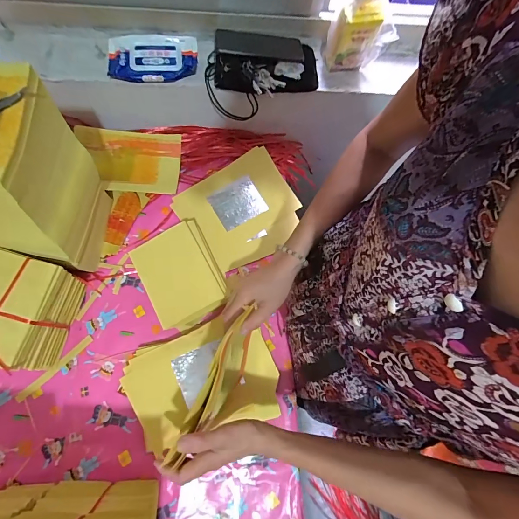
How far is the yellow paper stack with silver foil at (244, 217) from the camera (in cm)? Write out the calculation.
Edge pixels: (178, 218), (272, 160)
True span ≈ 23.9 cm
Span in pixels = √((272 − 178)² + (218 − 160)²) = 110 px
Focal length ≈ 310 px
Depth = focal length × true span ÷ span in pixels = 310 × 23.9 ÷ 110 = 67.4 cm
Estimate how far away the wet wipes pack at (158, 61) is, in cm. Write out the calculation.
Edge pixels: (108, 58), (198, 58)
True span ≈ 17.6 cm
Span in pixels = 198 − 108 = 90 px
Depth = focal length × true span ÷ span in pixels = 310 × 17.6 ÷ 90 = 60.6 cm
